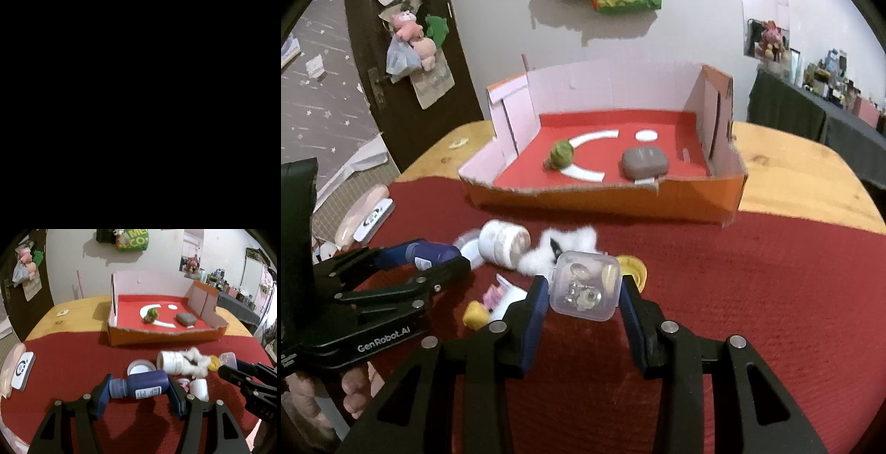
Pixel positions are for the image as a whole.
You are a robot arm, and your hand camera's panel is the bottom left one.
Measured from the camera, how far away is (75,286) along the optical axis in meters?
1.01

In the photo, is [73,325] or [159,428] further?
[73,325]

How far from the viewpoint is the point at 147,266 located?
0.96 metres

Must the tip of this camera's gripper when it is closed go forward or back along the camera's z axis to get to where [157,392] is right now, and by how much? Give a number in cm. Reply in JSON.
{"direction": "back", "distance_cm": 3.7}

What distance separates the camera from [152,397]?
0.425 feet

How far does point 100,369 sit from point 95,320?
15.6 cm

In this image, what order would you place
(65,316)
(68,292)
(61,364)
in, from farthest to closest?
1. (68,292)
2. (65,316)
3. (61,364)

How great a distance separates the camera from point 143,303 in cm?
32.2

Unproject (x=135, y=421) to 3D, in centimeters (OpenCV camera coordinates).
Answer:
(-0.4, 8.9, 10.8)

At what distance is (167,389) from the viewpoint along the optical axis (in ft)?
0.31

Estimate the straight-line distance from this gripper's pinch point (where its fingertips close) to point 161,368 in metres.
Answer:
0.04

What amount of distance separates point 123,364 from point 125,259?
1.24 metres

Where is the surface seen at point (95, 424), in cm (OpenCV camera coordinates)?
(-5.3, 9.6, 10.0)

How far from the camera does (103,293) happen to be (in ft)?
3.79

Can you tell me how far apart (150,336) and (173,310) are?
19.0cm

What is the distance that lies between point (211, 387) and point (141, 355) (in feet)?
0.43

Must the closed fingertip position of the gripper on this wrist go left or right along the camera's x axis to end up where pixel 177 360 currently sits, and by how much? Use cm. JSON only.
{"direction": "right", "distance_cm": 5.1}

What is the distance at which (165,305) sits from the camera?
32.2 cm

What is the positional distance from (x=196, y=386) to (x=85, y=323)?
0.27 meters

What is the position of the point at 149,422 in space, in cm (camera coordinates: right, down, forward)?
(1.3, 9.1, 10.7)

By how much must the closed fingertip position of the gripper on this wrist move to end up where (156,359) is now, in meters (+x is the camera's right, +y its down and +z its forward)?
(0.029, -0.015, 0.043)

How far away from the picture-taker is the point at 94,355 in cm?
17.4

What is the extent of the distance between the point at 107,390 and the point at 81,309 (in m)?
0.32

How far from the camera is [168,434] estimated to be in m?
0.10

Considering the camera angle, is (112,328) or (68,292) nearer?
(112,328)

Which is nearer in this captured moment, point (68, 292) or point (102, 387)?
point (102, 387)

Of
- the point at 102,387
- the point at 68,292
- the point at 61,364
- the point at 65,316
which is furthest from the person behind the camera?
the point at 68,292
